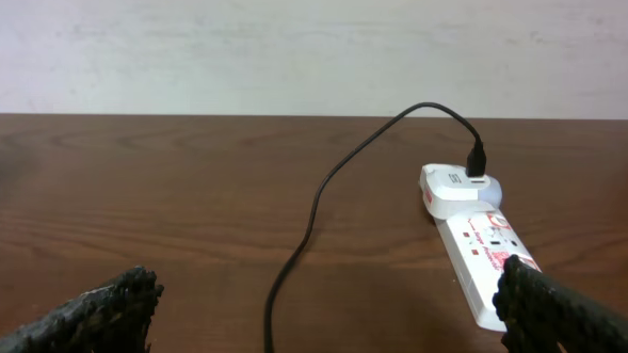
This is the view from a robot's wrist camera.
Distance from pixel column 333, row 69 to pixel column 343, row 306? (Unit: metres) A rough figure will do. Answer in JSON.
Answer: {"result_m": 0.41}
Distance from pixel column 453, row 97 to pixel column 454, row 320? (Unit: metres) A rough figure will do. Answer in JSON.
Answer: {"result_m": 0.43}
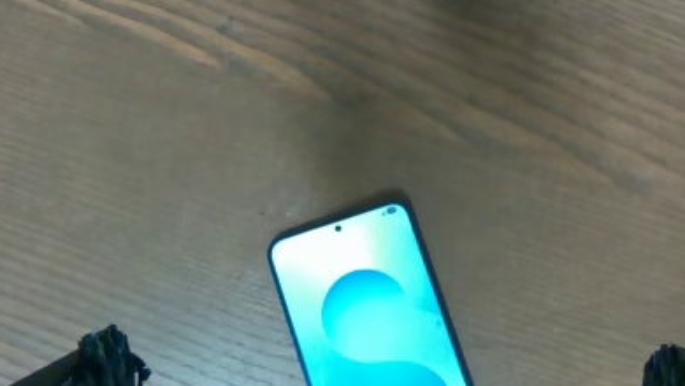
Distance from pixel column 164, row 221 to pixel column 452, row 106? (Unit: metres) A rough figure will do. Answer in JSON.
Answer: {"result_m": 0.16}
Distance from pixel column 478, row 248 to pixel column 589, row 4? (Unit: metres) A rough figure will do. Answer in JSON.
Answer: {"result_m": 0.16}
